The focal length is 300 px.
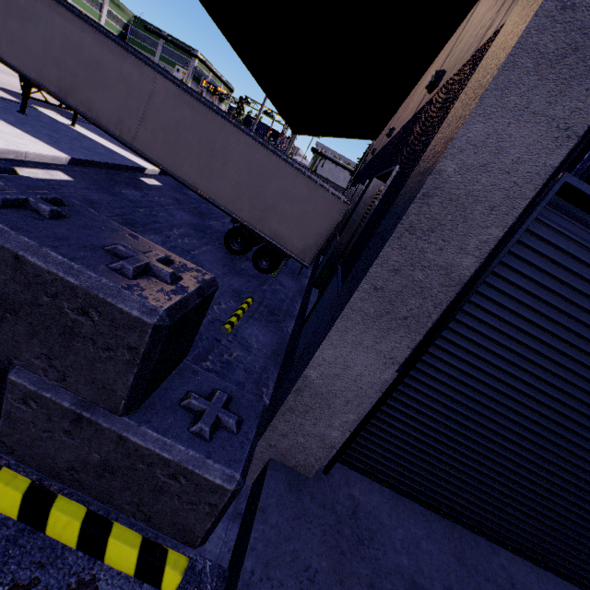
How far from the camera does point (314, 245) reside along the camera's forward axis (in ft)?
35.2

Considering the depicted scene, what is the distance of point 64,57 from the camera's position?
9812 millimetres

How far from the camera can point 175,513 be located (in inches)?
94.8

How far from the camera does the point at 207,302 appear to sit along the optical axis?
265 centimetres

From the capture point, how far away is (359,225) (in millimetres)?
7848

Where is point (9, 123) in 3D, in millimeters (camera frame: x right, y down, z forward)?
(-8909, -5368, 9211)

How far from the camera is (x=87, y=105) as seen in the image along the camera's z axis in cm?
1020

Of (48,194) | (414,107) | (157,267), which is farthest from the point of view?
(414,107)

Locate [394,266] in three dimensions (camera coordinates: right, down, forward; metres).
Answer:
(0.79, -0.22, 2.34)

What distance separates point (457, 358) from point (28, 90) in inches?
612

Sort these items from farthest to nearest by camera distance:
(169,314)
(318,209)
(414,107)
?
(318,209) → (414,107) → (169,314)

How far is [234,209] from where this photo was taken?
10680 millimetres

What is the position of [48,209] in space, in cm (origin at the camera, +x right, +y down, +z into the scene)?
(-183, -63, 219)

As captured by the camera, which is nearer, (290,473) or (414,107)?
(290,473)

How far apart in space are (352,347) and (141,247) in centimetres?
200

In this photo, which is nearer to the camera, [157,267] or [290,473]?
[157,267]

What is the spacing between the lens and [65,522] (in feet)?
7.09

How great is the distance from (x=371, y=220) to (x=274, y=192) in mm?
6217

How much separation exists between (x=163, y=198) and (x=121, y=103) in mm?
3419

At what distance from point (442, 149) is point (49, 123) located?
15.1 metres

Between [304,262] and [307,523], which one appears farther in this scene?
[304,262]

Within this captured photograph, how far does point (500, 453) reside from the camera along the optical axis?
3205 mm

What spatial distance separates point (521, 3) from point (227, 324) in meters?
6.43
